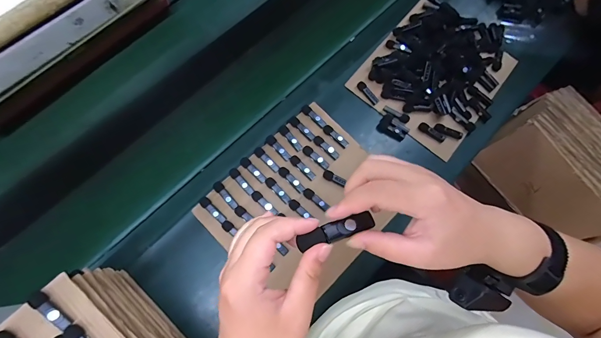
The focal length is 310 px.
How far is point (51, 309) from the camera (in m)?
0.403
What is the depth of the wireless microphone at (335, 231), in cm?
24.4
